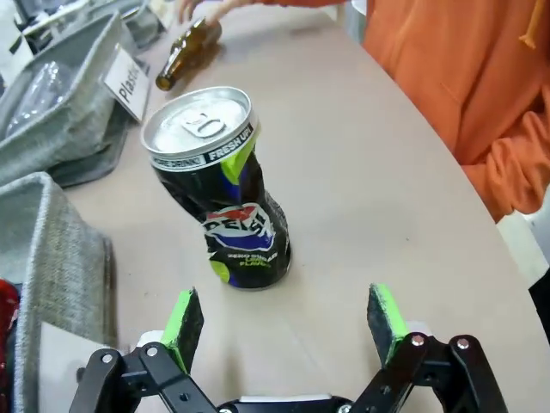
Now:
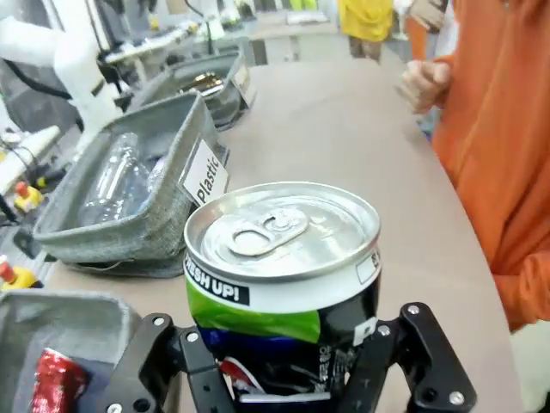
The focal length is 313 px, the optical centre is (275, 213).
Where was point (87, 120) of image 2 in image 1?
[7, 77]
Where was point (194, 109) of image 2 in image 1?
[112, 22]
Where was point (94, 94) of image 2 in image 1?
[13, 51]
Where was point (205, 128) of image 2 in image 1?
[124, 40]
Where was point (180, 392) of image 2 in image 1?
[119, 285]
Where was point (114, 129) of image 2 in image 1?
[35, 67]
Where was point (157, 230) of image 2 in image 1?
[80, 121]
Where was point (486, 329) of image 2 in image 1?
[435, 173]
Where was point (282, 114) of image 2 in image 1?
hidden
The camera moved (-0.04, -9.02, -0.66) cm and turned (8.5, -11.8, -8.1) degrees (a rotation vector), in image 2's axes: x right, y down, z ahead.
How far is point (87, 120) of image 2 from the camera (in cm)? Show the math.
In image 1: (7, 77)
Lens distortion: too large to triangulate
Estimated depth ~ 77.2 cm
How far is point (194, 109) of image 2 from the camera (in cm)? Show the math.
In image 1: (112, 22)
Lens distortion: too large to triangulate
Estimated depth ~ 42.3 cm
